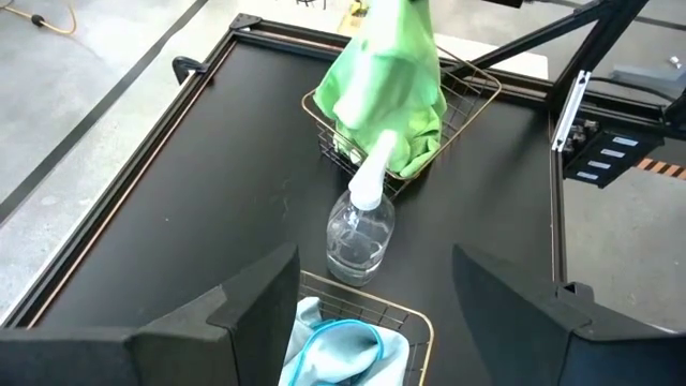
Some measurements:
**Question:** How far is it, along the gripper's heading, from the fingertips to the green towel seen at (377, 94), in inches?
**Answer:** 14.1

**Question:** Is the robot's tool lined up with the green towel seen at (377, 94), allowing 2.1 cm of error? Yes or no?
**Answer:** No

